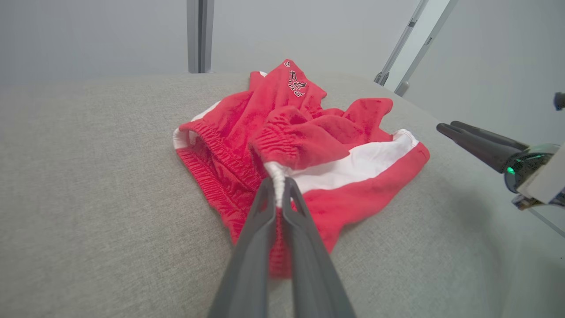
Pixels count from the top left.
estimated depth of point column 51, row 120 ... 19.2 cm
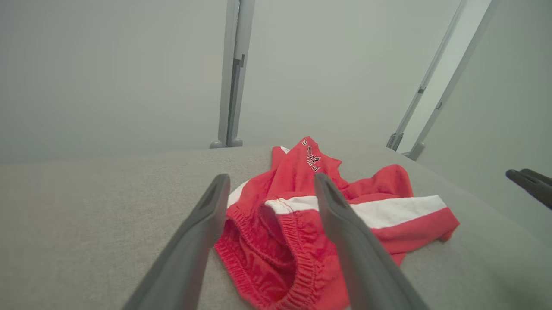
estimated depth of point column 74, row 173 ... 26.1 cm
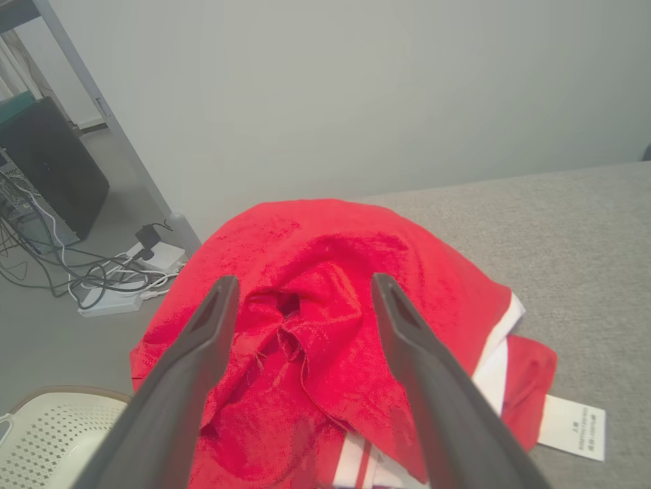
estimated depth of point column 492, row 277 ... 26.4 cm
